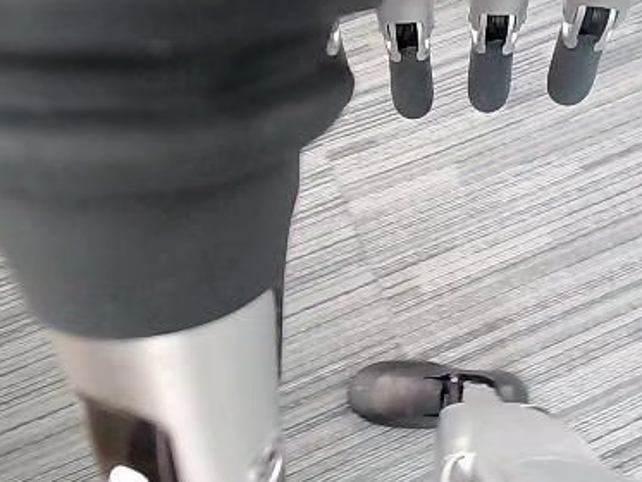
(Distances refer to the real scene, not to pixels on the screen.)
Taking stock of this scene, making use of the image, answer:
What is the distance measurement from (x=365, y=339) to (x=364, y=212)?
149mm

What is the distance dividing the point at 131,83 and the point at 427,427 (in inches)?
21.55

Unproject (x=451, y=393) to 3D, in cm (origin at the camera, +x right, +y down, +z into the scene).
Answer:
(13.3, 15.5, 53.6)

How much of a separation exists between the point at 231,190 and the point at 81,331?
29 millimetres

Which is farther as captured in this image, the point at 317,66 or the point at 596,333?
the point at 596,333

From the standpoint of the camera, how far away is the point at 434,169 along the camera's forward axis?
0.640m

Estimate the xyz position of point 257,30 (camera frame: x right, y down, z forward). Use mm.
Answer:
(-7, -23, 60)

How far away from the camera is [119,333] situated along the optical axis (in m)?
0.076

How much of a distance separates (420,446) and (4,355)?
18.22 inches

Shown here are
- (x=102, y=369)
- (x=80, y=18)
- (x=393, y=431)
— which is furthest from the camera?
(x=393, y=431)

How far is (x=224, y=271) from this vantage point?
0.248ft

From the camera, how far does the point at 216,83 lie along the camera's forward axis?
0.204 feet

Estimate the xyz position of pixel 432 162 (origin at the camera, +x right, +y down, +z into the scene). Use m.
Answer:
(0.135, -0.094, 0.643)

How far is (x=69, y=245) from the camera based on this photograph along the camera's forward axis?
70 mm

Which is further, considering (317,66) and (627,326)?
(627,326)

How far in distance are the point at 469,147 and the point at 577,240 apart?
0.551 feet

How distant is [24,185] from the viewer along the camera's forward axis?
0.212ft

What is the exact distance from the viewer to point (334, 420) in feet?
1.878

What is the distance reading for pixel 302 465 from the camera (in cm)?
56.5

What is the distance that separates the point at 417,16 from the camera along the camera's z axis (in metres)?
0.155

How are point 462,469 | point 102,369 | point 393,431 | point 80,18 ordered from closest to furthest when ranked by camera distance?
1. point 80,18
2. point 102,369
3. point 462,469
4. point 393,431

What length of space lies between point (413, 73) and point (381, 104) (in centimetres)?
50.9

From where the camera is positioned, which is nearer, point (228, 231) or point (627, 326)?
point (228, 231)
